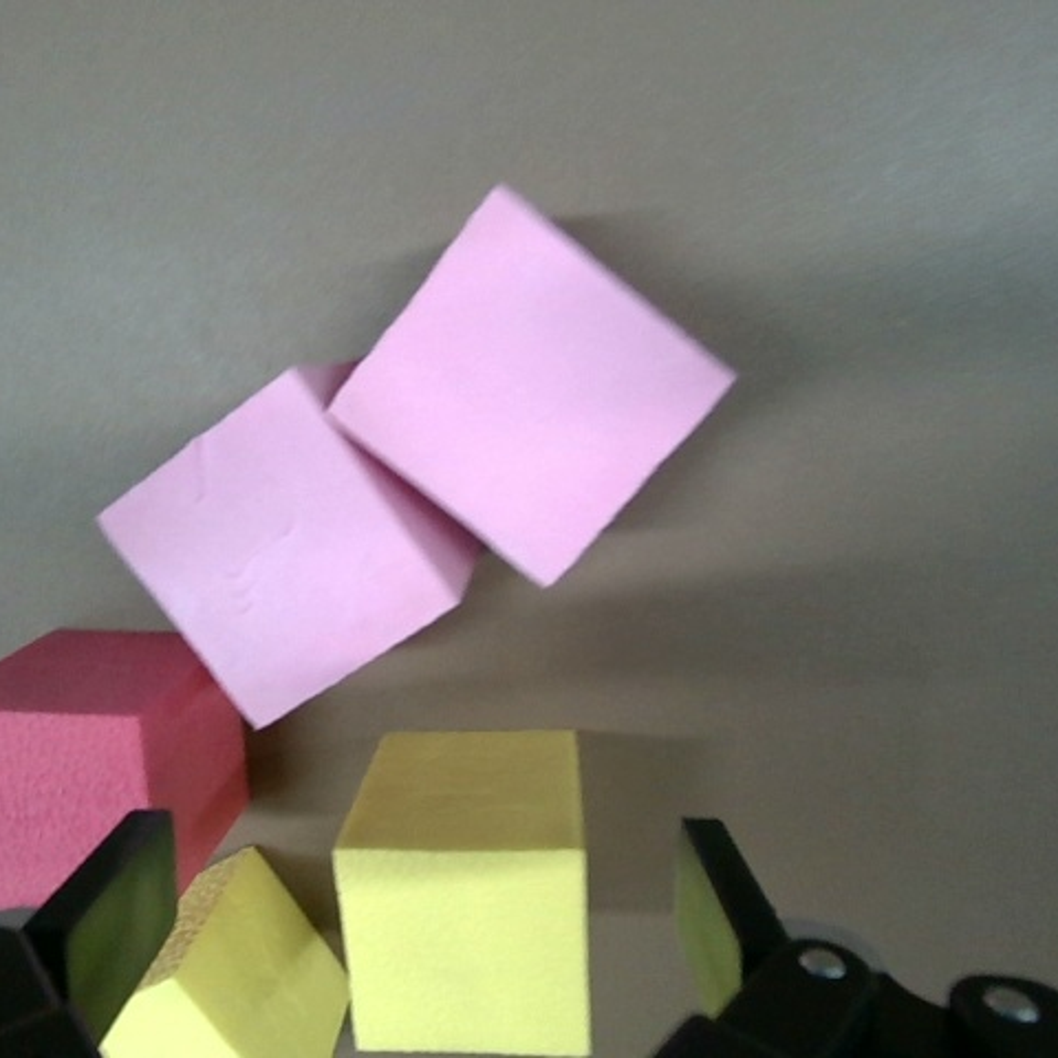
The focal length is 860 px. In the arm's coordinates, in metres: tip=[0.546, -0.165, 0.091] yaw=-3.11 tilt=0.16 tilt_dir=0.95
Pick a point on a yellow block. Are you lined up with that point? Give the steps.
Yellow block: pixel (463, 882)
Spot straight below the gripper: (479, 671)
Gap right in the image ~ 0.002 m
Gap up in the image ~ -0.029 m
Image right, in the arm's axes = (cos(yaw), sin(yaw)) = (cos(-3.11), sin(-3.11)) = (-1.000, -0.032)
Image up, in the arm's axes = (-sin(yaw), cos(yaw)) = (0.032, -1.000)
Move = gap right * image right + gap up * image up = 0.002 * (-1.000, -0.032) + (-0.029) * (0.032, -1.000) = (-0.003, 0.029) m
Goal = tip + move = (0.546, -0.165) + (-0.003, 0.029) = (0.543, -0.136) m
Length of the move = sqrt((-0.003)**2 + 0.029**2) = 0.029 m
Lined up (within 0.02 m)? 0.029 >= 0.02, so no
